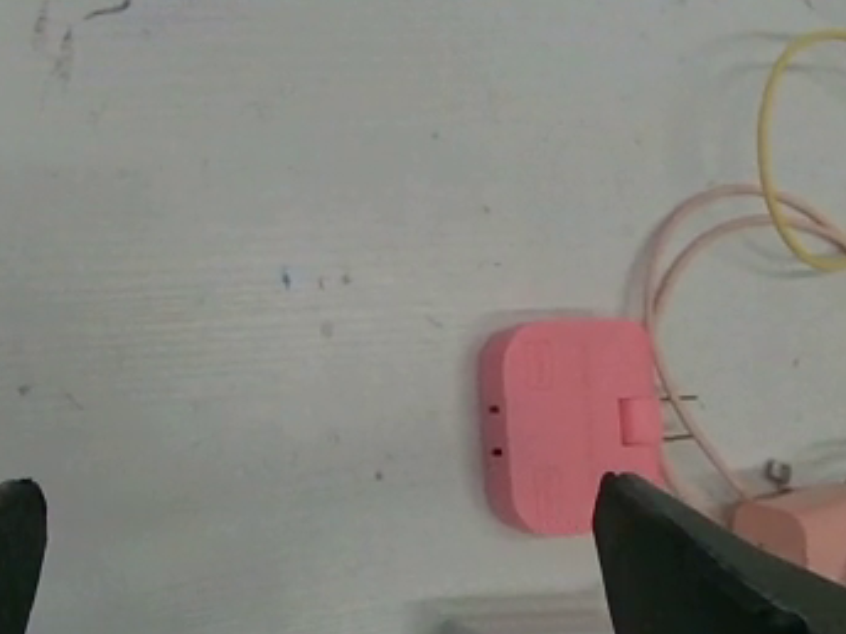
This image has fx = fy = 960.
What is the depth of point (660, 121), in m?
0.330
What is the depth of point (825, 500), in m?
0.303
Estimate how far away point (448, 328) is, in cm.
29.5
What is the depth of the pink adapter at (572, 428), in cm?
28.4
